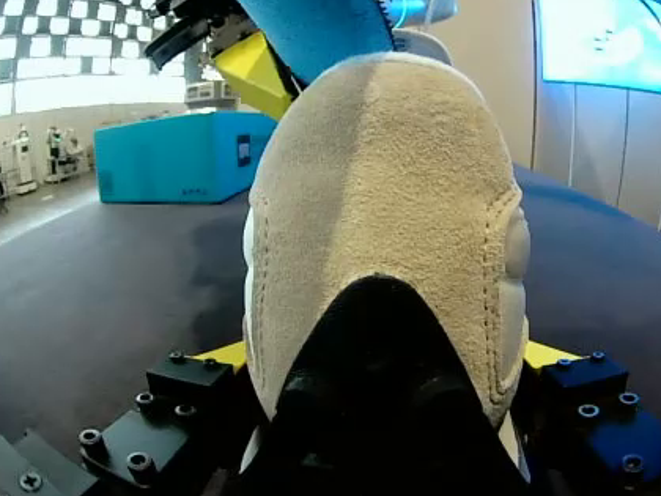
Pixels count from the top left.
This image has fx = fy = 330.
> Distance between the point at (424, 202) and the point at (594, 155) please
Measure in inches. Just the number.
101.9
> Taking the point at (539, 221) as the closer one, how much farther is the point at (594, 155)? Measure in inches. Just the number.
55.5
> Need to know the nearer one: the point at (537, 236) or the point at (461, 318).
point at (461, 318)
> Checking: how far is the point at (230, 170) from my camera right now? Measure in inches. Just the number.
20.6
> please estimate depth for the point at (144, 240)
Measure in inches. Just the number.
13.9
> What distance separates the point at (424, 202) from the camera? Measure in inches. Just the number.
2.9
